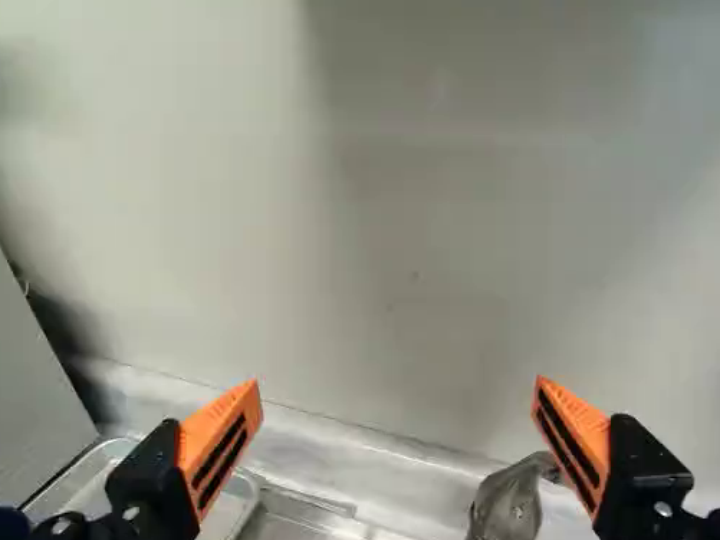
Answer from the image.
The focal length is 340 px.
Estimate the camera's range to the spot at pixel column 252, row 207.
About 31.6 centimeters.
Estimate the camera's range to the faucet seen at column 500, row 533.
About 21.0 centimeters.
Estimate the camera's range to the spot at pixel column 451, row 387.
About 32.1 centimeters.
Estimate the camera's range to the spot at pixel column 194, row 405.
About 43.1 centimeters.
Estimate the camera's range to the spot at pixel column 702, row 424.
About 25.1 centimeters.
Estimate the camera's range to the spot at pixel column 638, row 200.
About 21.4 centimeters.
